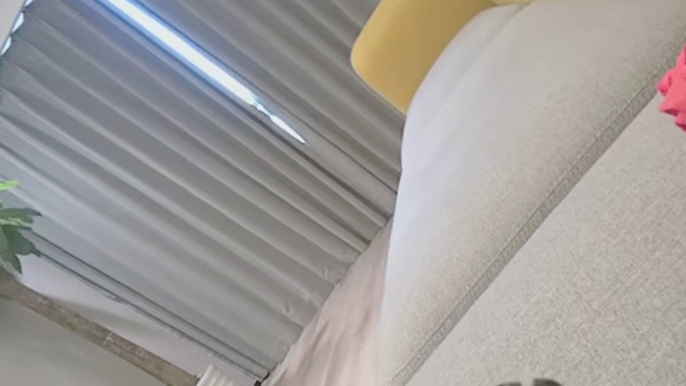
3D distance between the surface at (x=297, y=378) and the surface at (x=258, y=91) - 1557 mm.
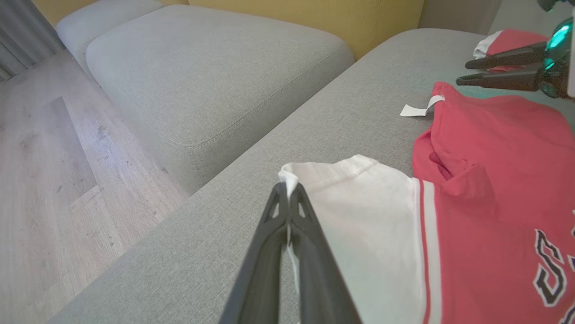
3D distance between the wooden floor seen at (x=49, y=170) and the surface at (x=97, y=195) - 416 mm.
